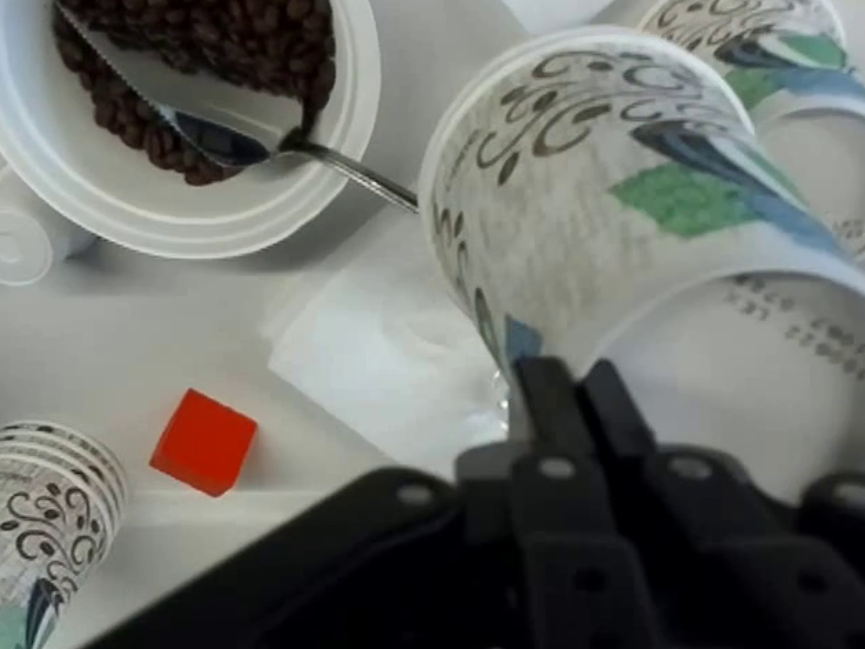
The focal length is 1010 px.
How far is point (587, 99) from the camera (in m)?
0.21
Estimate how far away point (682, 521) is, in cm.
11.6
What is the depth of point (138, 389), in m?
0.52
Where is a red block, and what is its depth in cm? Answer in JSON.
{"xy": [207, 438], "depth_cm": 50.4}
